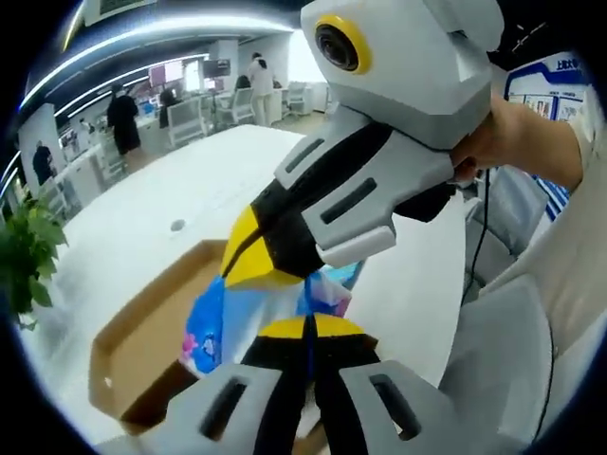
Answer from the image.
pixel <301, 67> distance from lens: 155 inches
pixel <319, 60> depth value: 3 inches
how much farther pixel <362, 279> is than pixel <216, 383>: 11 inches
